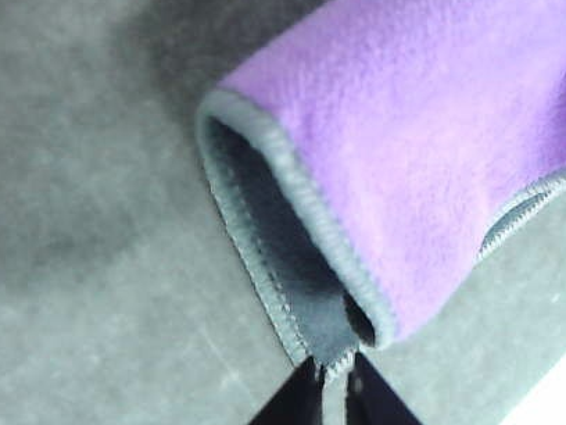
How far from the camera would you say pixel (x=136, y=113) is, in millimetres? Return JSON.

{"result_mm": 134}

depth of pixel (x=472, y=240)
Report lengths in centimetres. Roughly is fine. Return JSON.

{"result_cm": 18}

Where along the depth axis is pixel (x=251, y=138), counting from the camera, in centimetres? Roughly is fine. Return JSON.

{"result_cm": 12}

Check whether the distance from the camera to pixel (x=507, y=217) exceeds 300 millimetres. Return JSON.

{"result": false}

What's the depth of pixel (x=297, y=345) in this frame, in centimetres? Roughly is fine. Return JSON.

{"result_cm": 19}

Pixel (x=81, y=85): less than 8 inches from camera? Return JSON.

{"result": true}

